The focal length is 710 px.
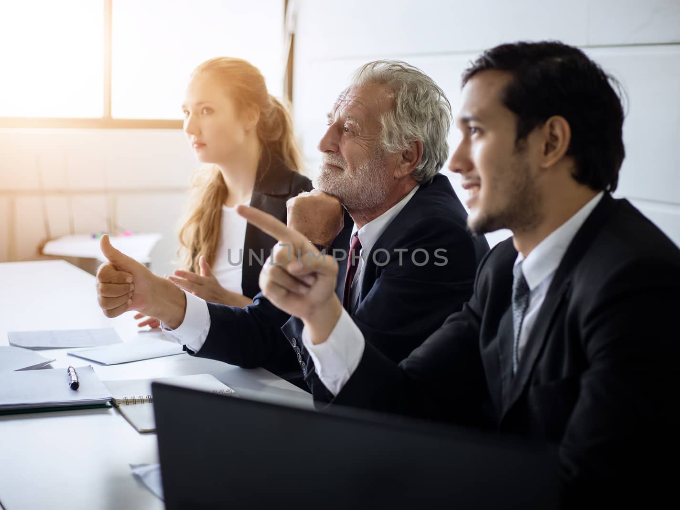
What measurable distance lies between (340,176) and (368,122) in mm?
155

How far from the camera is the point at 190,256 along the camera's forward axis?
2573 millimetres

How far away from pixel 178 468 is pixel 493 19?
2.40 meters

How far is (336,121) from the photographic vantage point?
184 cm

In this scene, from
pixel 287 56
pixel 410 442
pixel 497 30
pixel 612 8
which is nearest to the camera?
pixel 410 442

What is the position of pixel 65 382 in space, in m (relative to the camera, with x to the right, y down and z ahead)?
(-0.54, 0.25, 1.39)

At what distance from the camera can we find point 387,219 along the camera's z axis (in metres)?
1.76

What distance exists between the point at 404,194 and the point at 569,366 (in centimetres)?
92

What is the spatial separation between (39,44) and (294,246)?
3.64 meters

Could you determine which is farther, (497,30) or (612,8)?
(497,30)

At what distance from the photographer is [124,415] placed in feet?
4.18

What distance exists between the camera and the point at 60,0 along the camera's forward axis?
4.07 metres

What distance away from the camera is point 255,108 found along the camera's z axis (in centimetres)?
263

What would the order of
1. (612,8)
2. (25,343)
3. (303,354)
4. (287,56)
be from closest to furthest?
1. (303,354)
2. (25,343)
3. (612,8)
4. (287,56)

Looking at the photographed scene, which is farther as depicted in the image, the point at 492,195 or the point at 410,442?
the point at 492,195

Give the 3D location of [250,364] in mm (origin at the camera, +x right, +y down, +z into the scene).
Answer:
(-205, 251, 1630)

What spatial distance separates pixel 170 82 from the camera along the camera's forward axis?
4.53 meters

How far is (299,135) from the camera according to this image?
4.88 metres

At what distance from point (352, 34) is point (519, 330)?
317 cm

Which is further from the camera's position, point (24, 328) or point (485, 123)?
point (24, 328)

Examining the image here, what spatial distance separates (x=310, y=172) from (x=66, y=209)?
4.73 ft

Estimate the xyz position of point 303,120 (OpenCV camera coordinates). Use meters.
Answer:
(-0.24, -0.91, 4.80)

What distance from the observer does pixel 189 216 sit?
2.60 m
